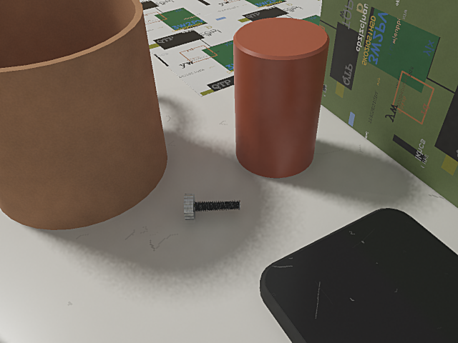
Prompt: Length of the straight line joining the bolt at pixel (205, 206) and the point at (126, 171)? Roughly is fine.
Response: Somewhere around 39 mm.

Prompt: quick q: the point at (151, 40) under 200 mm from the cam?
Response: No.

Prompt: Report the depth value at the cylinder at pixel (278, 93). Roughly is fine.
Response: About 176 mm from the camera.

Prompt: Estimate the camera's range to the bolt at pixel (205, 206). Roughly is fine.
Response: Roughly 187 mm from the viewpoint.

Prompt: Find the depth of the mug at pixel (76, 111). Roughly is fine.
Response: About 154 mm from the camera.

